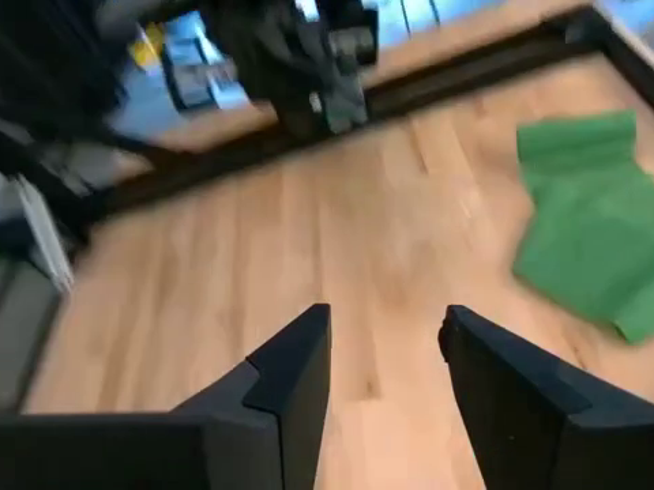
### Operator question: is the cloth at pixel (619,257) to the gripper's left in this view?
No

### how much further does the gripper need to advance to be level with the cloth at pixel (619,257)
[centimetres] Leave out the unit.
23.3

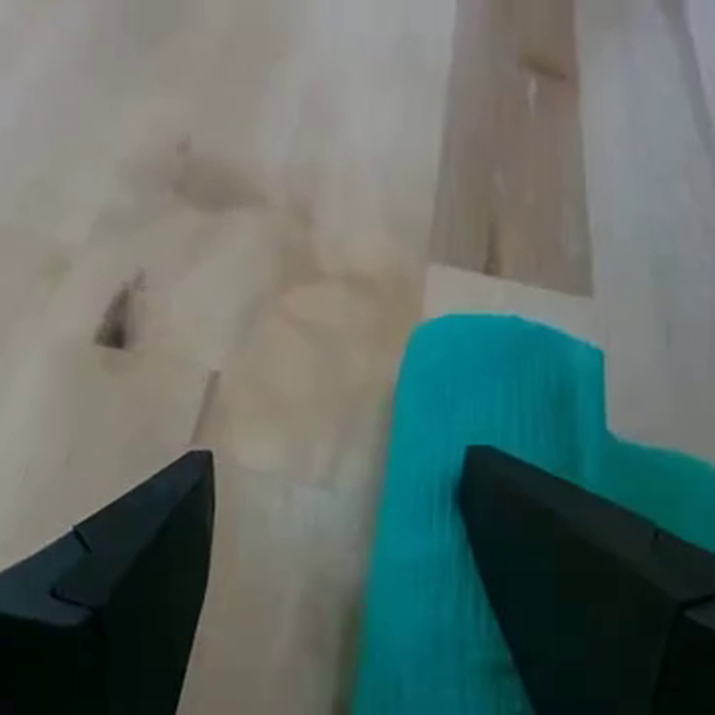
### Operator question: is the teal cloth at pixel (499,386) to the gripper's left in this view?
No

### how much further does the gripper need to advance to be level with the teal cloth at pixel (499,386)
[centimetres] Leave out the unit.
1.6

